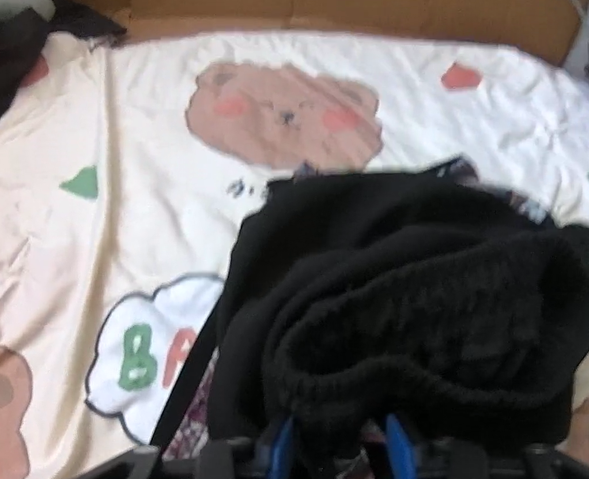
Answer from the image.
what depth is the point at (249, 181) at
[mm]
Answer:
Roughly 377 millimetres from the viewpoint.
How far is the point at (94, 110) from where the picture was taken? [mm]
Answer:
Close to 442 millimetres.
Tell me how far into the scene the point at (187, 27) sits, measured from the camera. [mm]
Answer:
Its depth is about 643 millimetres.
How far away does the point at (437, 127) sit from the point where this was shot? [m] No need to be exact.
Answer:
The camera is 0.44 metres from the point at (437, 127).
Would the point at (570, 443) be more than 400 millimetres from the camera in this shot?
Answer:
No
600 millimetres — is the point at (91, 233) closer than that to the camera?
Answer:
Yes
